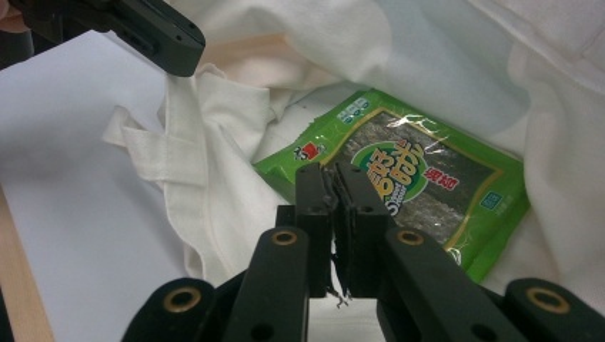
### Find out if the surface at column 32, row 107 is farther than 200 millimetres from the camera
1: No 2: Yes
2

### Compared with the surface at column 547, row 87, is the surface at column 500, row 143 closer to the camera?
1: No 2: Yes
1

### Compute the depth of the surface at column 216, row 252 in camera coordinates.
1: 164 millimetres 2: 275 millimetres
1

